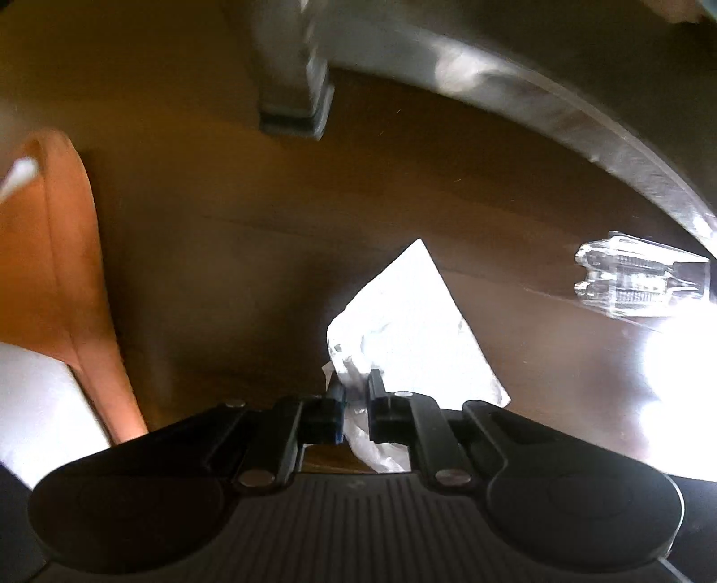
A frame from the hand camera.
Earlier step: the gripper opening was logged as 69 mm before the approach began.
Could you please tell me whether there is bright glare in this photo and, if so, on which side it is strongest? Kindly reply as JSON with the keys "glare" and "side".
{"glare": true, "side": "right"}
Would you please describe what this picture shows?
A black gripper is positioned over a crumpled white piece of paper or tissue on a dark brown surface, with a clear plastic-looking object to the right, an orange and white item at the left, and a dark, shiny curved object at the top.
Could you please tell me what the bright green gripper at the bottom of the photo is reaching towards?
The gripper is actually black, not green, and it is reaching towards a crumpled white piece of paper or tissue.
Could you work out the distance between the spot at <231, 357> and the spot at <532, 365> (centimeters)? Just the number.
19.4
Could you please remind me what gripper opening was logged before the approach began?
The logged gripper opening was 69 mm.
